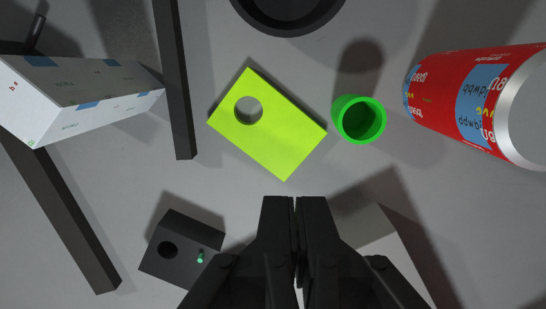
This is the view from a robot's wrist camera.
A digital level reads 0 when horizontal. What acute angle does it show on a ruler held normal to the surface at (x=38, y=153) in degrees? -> 1
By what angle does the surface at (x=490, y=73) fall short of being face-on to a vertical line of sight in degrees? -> 90
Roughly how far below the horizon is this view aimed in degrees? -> 73
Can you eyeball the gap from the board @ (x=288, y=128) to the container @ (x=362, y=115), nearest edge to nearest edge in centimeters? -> 0.9
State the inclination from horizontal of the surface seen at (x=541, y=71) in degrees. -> 0
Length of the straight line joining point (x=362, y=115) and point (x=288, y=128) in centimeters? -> 6.8
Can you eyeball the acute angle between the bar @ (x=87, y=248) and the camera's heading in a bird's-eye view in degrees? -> 23
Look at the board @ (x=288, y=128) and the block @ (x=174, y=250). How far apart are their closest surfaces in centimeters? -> 8.7
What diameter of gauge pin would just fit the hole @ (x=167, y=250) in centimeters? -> 2.0
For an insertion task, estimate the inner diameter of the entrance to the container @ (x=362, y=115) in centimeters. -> 3.0
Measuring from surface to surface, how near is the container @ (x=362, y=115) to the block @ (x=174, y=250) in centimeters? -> 15.8
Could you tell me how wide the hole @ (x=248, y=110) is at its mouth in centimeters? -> 2.6
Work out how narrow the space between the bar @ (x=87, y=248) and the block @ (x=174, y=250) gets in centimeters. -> 4.9
